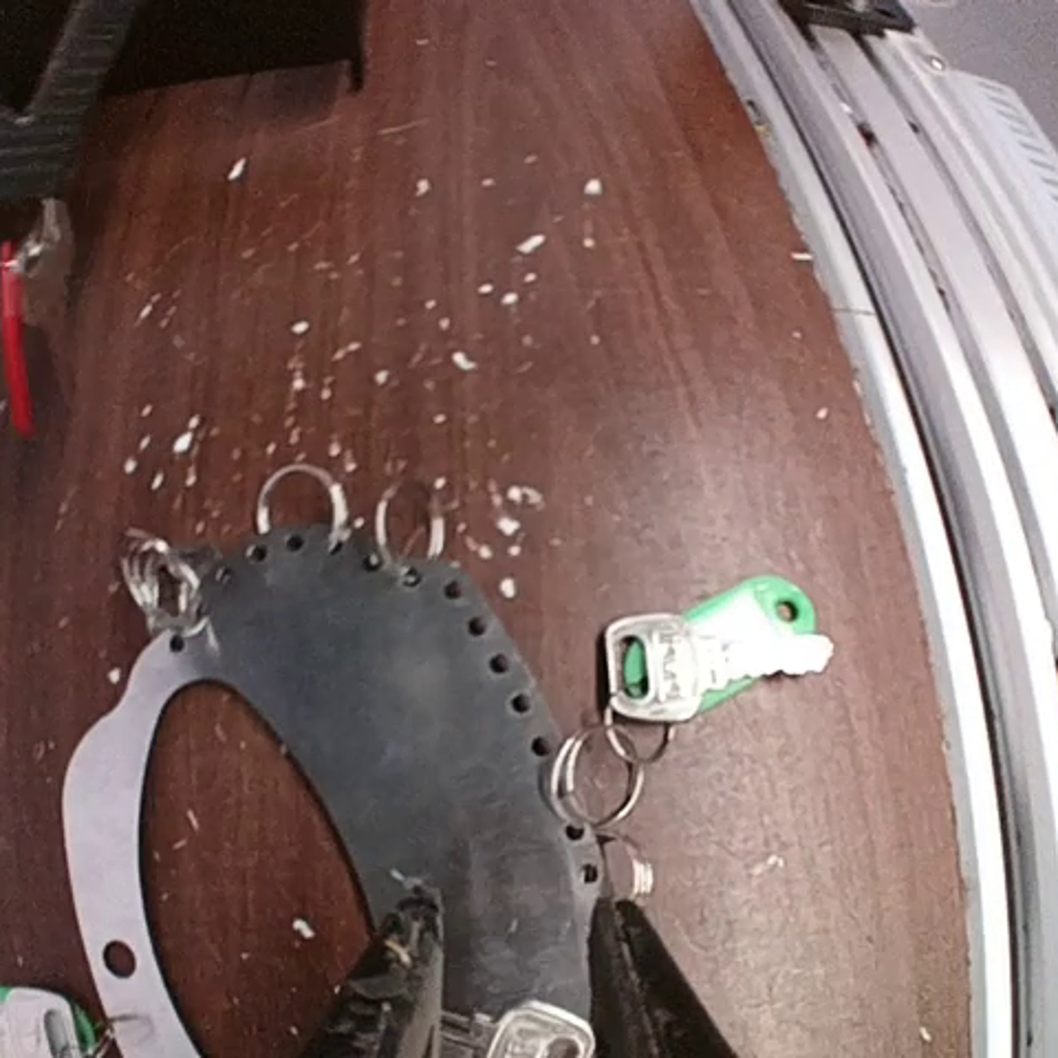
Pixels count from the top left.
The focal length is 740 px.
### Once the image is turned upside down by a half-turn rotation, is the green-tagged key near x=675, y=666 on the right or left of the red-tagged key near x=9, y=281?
Left

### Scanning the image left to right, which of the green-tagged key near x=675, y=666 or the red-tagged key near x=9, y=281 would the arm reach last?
The green-tagged key

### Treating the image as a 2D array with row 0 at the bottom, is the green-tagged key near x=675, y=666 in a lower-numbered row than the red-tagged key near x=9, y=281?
Yes

